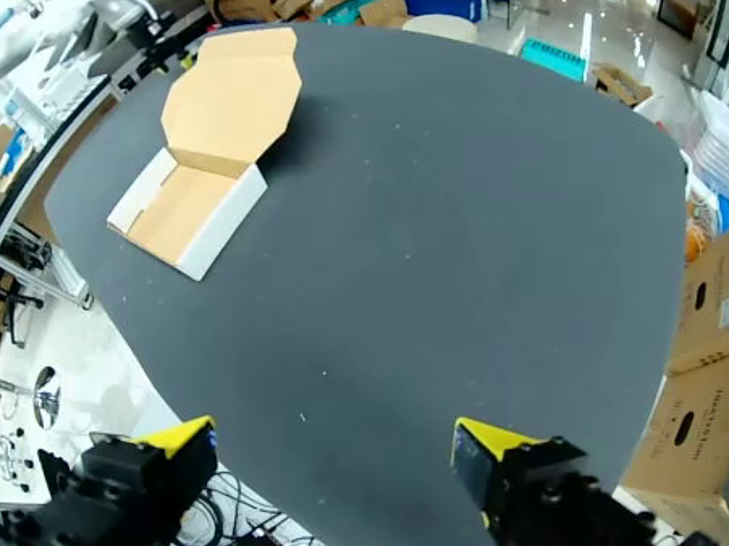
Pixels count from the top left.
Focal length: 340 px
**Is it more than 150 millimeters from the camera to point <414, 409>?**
yes

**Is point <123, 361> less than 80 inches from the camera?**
yes

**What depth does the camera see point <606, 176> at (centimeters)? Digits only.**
32.7

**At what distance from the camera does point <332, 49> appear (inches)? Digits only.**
20.9

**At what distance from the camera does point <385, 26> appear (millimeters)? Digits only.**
1585

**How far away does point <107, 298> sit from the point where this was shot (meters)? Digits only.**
0.372

